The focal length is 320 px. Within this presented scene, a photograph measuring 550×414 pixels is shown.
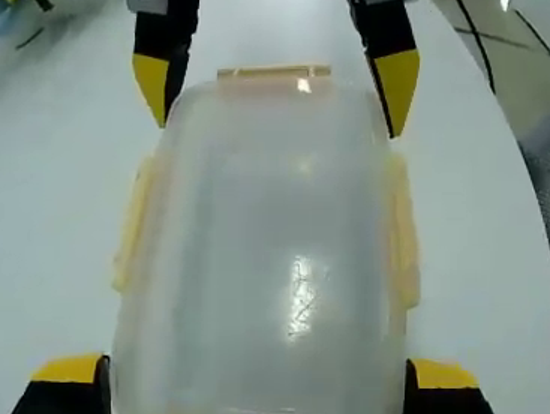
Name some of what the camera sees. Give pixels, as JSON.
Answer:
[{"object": "clear plastic container", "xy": [264, 263]}]

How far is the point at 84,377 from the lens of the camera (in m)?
0.076

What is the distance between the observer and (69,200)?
8.95 inches

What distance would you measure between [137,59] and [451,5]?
101.22 inches

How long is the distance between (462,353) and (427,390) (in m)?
0.101

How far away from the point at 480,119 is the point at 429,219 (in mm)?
120

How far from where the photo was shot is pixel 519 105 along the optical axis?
127.1 centimetres

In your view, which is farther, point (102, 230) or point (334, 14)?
point (334, 14)

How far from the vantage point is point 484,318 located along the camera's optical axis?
0.157 metres

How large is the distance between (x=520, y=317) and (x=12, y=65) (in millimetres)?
786

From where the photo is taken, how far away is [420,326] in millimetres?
161

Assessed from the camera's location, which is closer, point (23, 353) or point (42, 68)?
point (23, 353)

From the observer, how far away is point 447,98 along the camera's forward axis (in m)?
0.239

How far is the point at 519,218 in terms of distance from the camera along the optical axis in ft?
0.599

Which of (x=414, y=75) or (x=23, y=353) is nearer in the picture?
(x=414, y=75)

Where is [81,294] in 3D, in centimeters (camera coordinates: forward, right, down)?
(18.8, -13.6, 6.2)

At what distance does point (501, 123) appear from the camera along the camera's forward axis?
8.77 inches

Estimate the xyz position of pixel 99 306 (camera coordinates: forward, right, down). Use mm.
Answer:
(183, -118, 67)
